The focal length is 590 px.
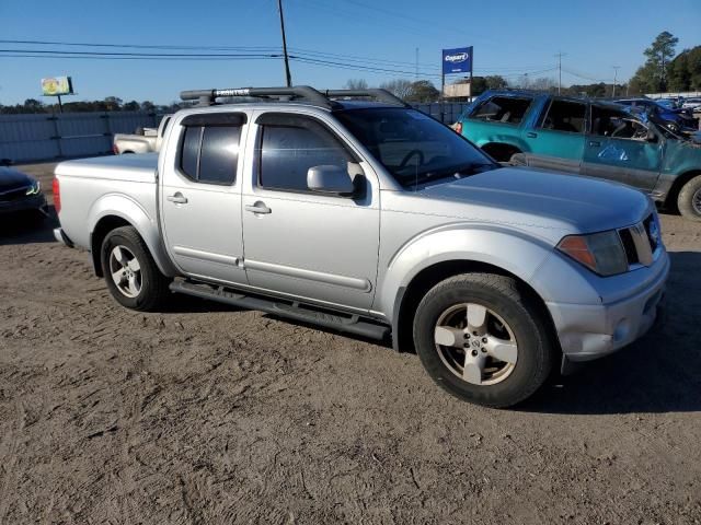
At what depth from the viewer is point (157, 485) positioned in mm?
2936

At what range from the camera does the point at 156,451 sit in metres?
3.23

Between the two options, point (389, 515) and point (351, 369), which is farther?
point (351, 369)

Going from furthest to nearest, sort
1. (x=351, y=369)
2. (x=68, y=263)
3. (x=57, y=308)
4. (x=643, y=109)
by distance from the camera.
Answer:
1. (x=643, y=109)
2. (x=68, y=263)
3. (x=57, y=308)
4. (x=351, y=369)

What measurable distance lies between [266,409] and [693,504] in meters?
2.29

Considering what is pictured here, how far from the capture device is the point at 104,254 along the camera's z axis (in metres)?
5.45

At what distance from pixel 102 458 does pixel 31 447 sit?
0.48m

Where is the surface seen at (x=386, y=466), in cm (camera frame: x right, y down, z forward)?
(18, 105, 302)

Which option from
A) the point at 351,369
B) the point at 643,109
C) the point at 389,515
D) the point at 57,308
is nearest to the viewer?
the point at 389,515

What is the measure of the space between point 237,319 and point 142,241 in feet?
3.51

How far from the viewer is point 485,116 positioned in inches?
384

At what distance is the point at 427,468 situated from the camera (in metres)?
2.99

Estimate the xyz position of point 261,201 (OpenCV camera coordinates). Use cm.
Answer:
(-64, -43, 421)

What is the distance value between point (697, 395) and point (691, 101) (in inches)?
1954

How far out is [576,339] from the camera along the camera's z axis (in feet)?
10.3

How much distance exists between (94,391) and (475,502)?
2.62 meters

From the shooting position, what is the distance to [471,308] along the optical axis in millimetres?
3404

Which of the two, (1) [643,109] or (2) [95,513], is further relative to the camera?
(1) [643,109]

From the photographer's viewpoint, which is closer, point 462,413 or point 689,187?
point 462,413

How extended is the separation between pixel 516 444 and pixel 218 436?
65.2 inches

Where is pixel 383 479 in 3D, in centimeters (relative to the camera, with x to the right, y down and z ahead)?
(17, 108, 292)

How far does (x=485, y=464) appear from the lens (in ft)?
9.89

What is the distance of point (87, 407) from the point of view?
12.3ft
